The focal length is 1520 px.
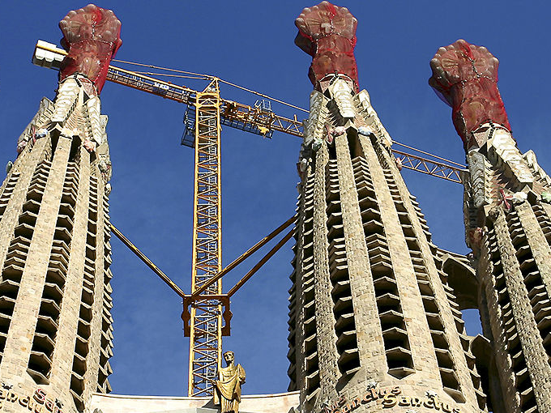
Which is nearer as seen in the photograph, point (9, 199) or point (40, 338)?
point (40, 338)

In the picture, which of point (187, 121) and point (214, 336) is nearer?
point (214, 336)

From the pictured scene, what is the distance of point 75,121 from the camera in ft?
170

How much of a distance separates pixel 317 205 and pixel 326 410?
11.1 meters

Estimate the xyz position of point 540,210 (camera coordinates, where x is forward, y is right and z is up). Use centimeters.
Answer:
(4572, 785, -11)

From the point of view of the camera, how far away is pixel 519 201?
4629 cm

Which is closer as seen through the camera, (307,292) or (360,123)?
(307,292)

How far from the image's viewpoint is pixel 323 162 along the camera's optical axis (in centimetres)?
4884

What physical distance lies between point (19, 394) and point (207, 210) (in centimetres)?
2682

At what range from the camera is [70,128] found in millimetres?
51483

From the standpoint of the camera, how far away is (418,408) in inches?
1370

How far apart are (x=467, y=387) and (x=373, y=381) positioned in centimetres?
253

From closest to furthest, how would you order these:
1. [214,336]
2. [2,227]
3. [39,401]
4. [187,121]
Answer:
[39,401], [2,227], [214,336], [187,121]

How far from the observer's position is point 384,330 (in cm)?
3823

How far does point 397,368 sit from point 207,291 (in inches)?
828

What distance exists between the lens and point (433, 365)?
36.6 meters

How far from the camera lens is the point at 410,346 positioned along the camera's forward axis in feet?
122

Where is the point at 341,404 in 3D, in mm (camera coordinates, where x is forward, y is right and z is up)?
(35902, 1553, -4661)

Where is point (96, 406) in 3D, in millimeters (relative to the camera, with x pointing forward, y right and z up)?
(39195, -4618, -5189)

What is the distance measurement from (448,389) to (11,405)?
10.2 metres

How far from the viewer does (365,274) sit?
133ft

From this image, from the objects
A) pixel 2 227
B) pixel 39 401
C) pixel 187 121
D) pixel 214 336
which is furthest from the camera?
pixel 187 121

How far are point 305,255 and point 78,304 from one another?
23.2 ft
